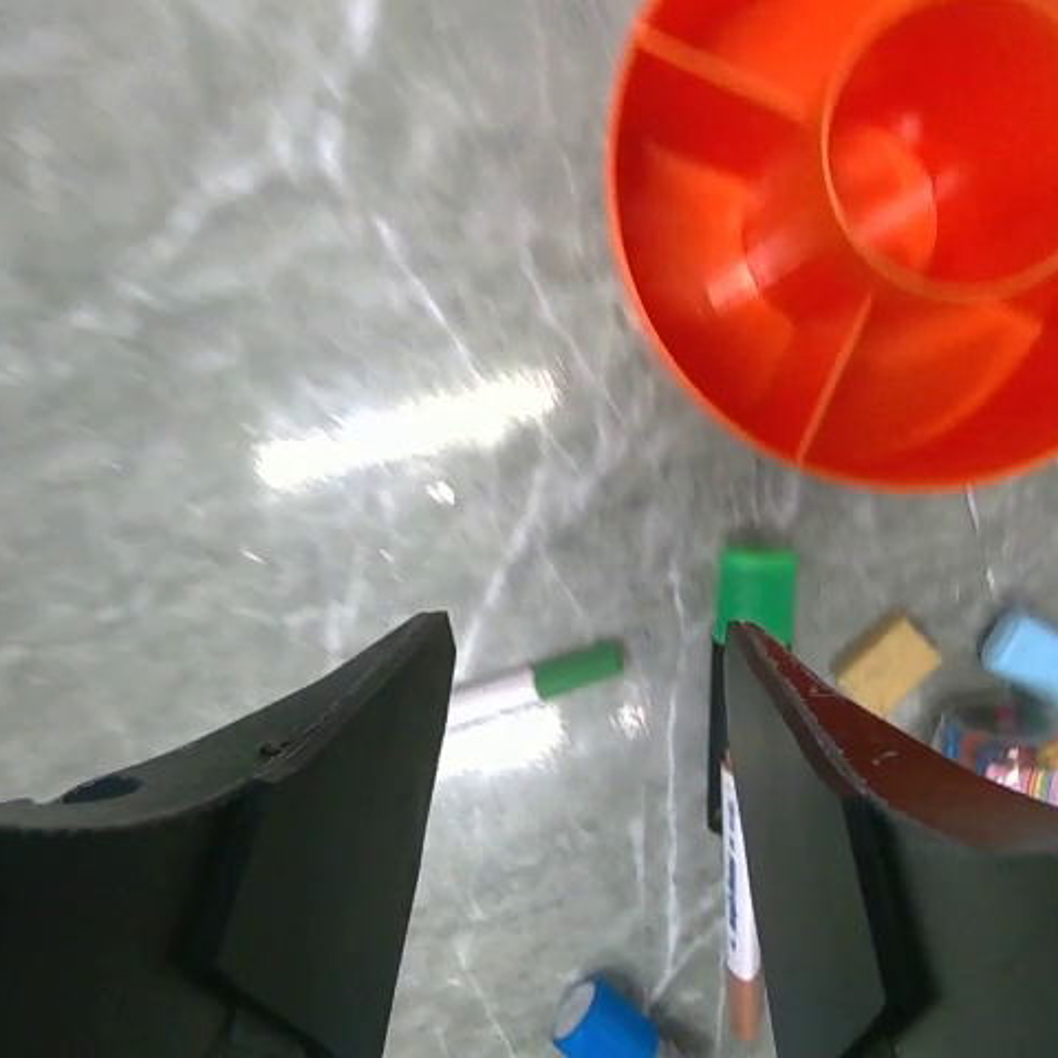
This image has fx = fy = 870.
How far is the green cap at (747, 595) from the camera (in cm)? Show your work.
Real size ≈ 2.6 cm
Edge pixels: (719, 594), (794, 599)
Size in the image = √((794 - 719)² + (599 - 594)²) = 75 px
Depth = focal length × real size / size in the image = 870 × 2.6 / 75 = 30.2 cm
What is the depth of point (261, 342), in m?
0.290
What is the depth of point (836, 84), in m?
0.169
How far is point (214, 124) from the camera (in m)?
0.279
